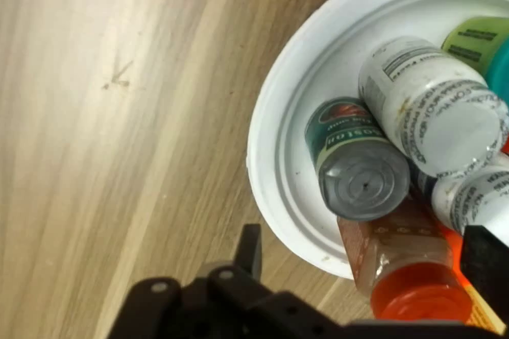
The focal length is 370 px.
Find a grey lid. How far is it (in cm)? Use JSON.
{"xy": [364, 179], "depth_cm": 17.3}
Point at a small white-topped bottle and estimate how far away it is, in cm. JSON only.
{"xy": [500, 204], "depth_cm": 16.7}
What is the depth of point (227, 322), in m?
0.114
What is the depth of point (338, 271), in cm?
27.5
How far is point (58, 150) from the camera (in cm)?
23.0
